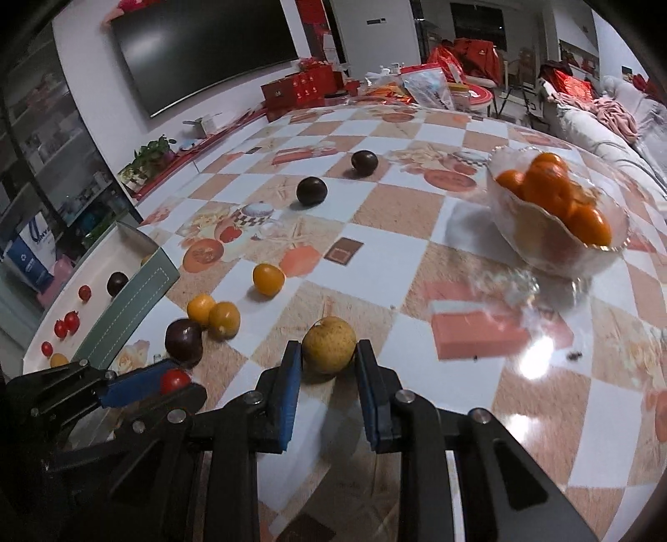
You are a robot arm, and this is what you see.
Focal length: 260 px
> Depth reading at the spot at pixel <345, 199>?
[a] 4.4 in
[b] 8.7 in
[b]
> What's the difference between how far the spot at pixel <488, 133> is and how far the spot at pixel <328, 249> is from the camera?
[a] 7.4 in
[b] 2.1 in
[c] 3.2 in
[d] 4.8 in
[c]
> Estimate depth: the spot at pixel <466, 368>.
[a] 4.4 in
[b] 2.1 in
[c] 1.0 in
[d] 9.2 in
[a]
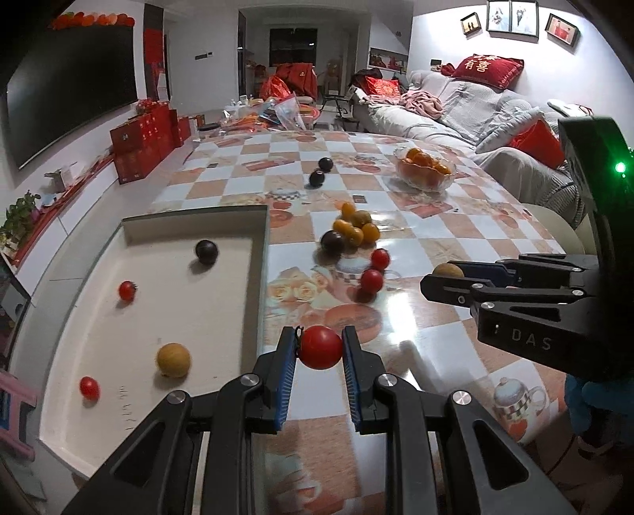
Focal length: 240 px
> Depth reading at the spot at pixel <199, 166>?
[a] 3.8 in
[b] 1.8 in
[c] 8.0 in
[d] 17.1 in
[d]
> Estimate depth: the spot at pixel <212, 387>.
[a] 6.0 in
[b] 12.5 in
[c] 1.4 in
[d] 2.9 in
[a]
